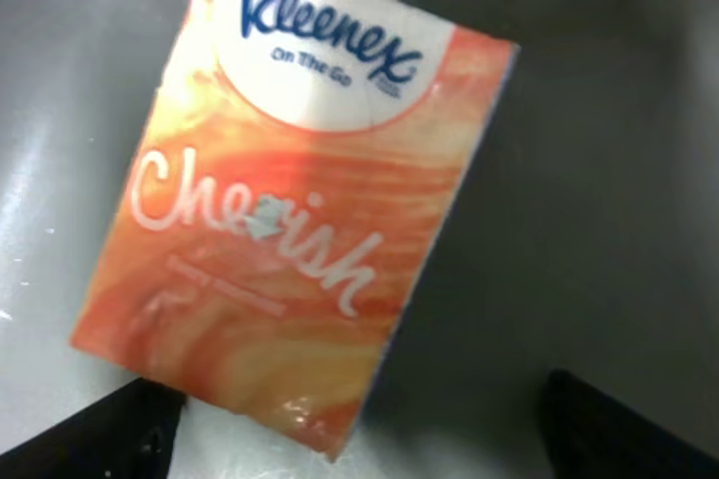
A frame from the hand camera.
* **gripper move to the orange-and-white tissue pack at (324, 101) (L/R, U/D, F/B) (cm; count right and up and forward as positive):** 0, 6, 0
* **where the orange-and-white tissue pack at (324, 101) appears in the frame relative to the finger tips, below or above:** above
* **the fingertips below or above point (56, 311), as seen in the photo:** below
